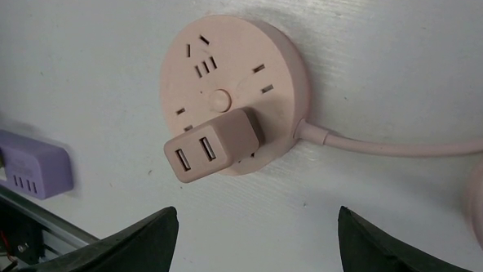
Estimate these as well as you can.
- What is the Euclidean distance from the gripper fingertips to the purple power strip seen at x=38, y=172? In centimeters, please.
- 27.3 cm
